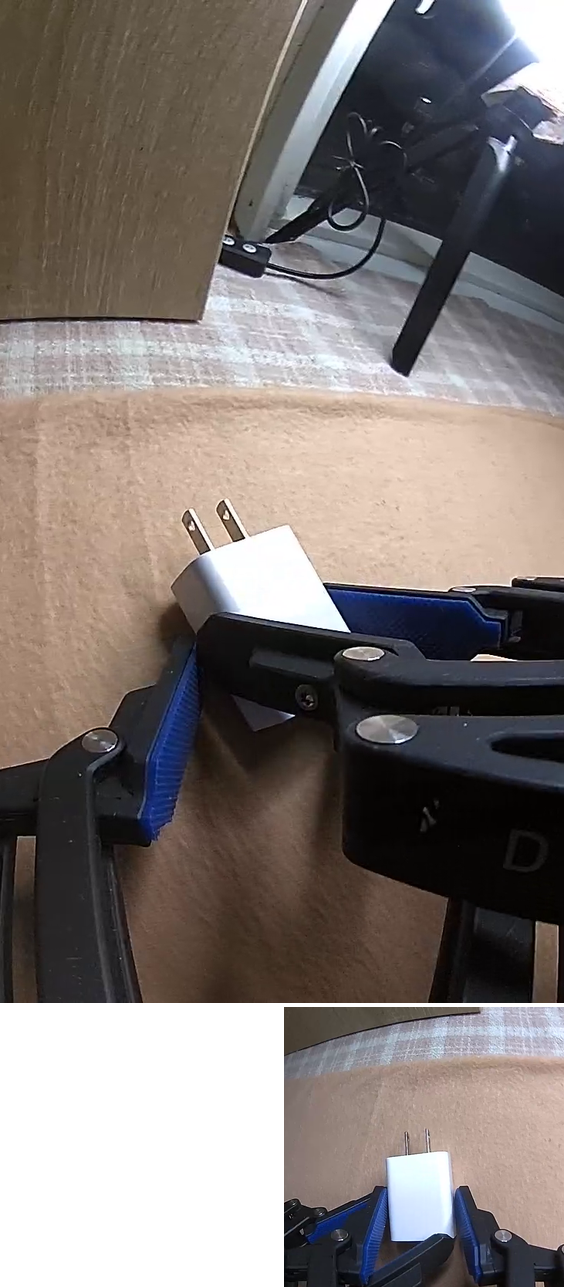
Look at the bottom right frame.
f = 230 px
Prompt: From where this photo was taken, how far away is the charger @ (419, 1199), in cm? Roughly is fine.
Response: The depth is 12 cm.

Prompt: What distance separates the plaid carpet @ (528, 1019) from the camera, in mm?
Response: Maybe 154 mm.

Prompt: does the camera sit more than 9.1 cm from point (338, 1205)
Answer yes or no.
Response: yes

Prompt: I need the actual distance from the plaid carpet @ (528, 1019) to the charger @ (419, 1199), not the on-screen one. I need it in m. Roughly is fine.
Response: Approximately 0.17 m.

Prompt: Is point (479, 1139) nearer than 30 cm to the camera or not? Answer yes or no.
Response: yes

